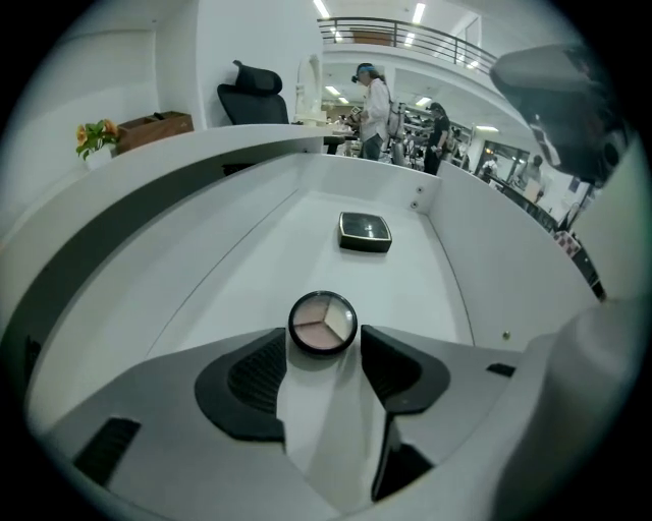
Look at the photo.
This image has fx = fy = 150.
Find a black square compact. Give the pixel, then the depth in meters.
(x=366, y=231), 0.182 metres
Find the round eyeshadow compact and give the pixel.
(x=323, y=325)
